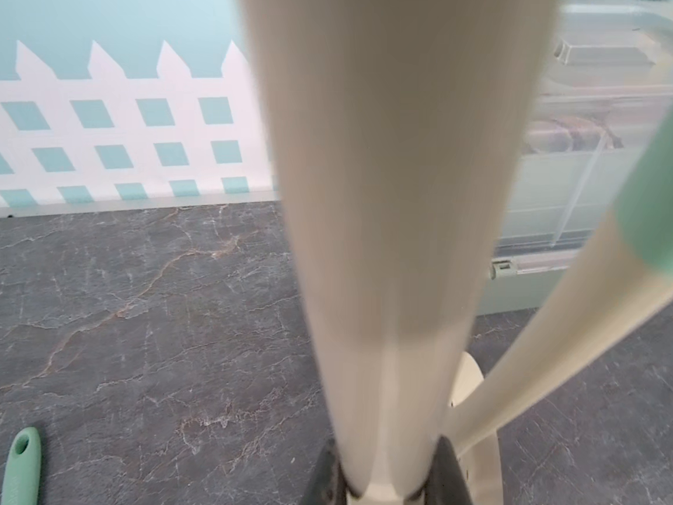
Point (17,125) is how far from the camera? Tell me briefly. The depth of point (17,125) is 17.3 in.
If I'm looking through this camera, how far away is point (209,201)? Tell me briefly. In this image, the depth of point (209,201) is roughly 19.3 in.
Work out how far point (536,235) is from point (265,359). Tell me briefly. The vector from point (536,235) to point (265,359) has a length of 9.8 in.
What distance is point (265,359) from the camera at? Tell me briefly. The z-distance from the camera to point (265,359) is 14.3 in.
Which one is less deep in the scene, point (558,435) or point (631,69)? Tell me briefly. Comparing how far point (558,435) and point (631,69) are from the camera, the nearer is point (631,69).
So how far away from us is point (72,385) in this picture? Tell me briefly. Seen from the camera, point (72,385) lies at a depth of 14.1 in.
